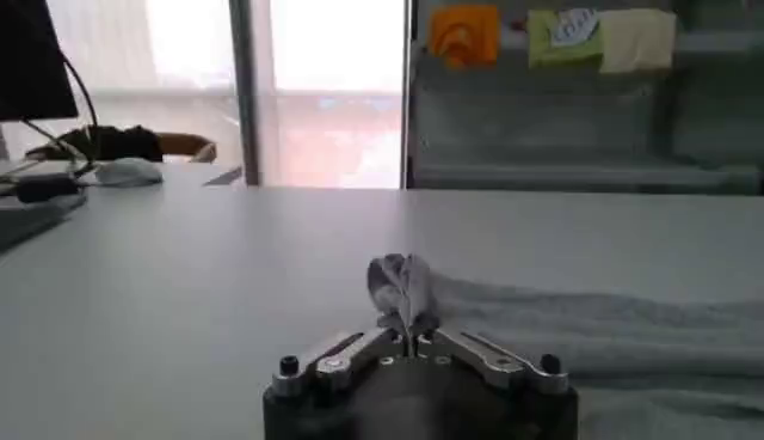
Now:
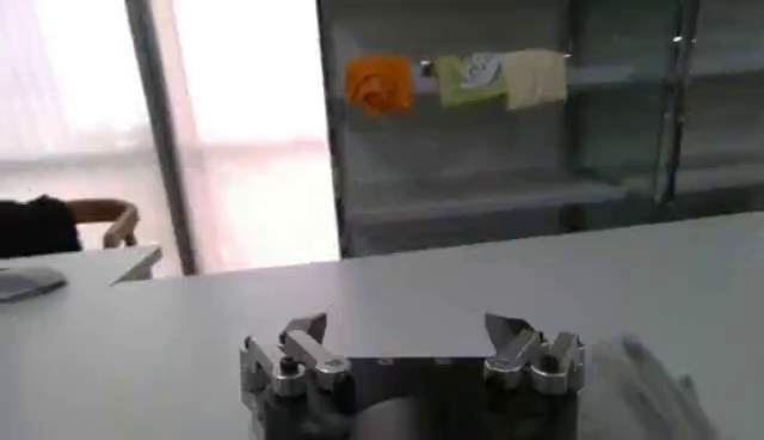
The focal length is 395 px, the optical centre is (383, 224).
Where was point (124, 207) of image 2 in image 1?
[204, 144]
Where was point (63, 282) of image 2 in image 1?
[161, 180]
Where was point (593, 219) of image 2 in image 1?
hidden
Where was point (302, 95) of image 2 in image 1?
[381, 49]
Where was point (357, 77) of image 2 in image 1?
[443, 25]
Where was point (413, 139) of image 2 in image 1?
[489, 103]
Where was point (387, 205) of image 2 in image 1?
[455, 163]
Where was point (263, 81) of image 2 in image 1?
[344, 33]
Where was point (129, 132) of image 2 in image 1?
[215, 73]
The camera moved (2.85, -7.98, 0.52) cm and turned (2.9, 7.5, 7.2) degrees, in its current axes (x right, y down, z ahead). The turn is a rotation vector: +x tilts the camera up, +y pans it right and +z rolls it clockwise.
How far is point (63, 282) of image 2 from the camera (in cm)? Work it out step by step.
In image 1: (161, 180)
Lens distortion: small
With the camera's turn undone = (161, 180) rotated by (-2.9, -7.5, -7.2) degrees = (85, 231)
Disparity in y = 231 - 282 = -51 px
Pixels from centre = 231 - 224 = 7 px
Depth = (focal length · move down - pixels from centre · move ahead) / disparity = (395 · (-7.98) - 7 · 0.52) / (-51) = (-3152.1 - 3.64) / (-51) = -3155.74 / (-51) = 61.9 cm
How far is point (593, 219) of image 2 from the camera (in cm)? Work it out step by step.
In image 1: hidden, so can't triangulate
Estimated depth ≈ 146.3 cm
